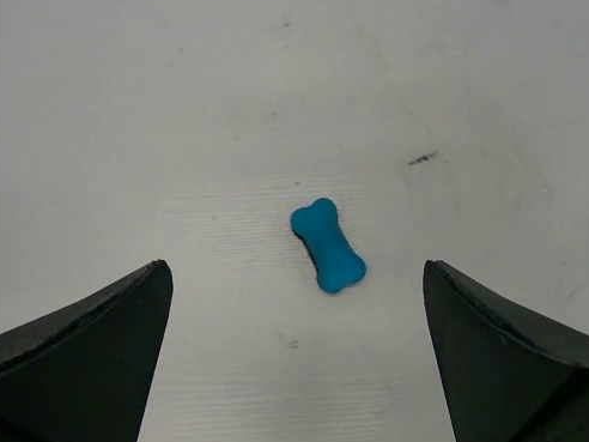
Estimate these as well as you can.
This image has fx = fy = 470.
Q: camera to the spot at pixel (333,382) distance pls
(A) 39.3 inches
(B) 24.0 inches
(C) 64.4 inches
(D) 14.6 inches
A: D
Q: What's the depth to the spot at pixel (41,433)?
(A) 1.4 inches
(B) 3.2 inches
(C) 7.0 inches
A: B
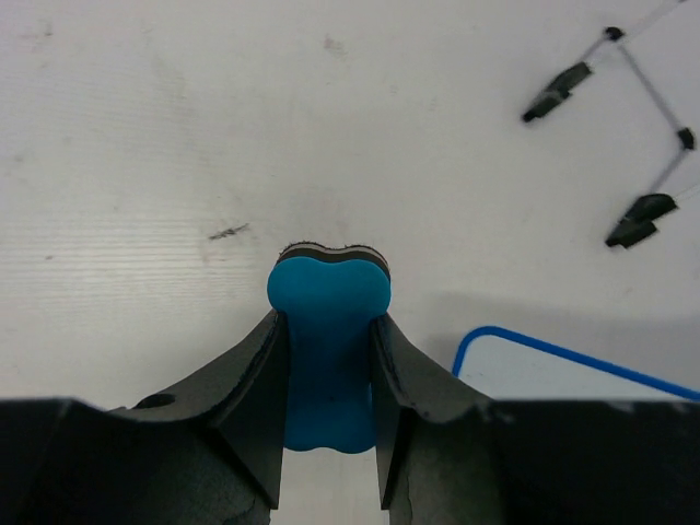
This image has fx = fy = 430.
Q: camera to the spot at pixel (91,101) distance pls
(A) 5.9 inches
(B) 11.0 inches
A: B
Q: What's the depth to the spot at pixel (292,313)?
(A) 5.3 inches
(B) 3.2 inches
(C) 8.8 inches
A: A
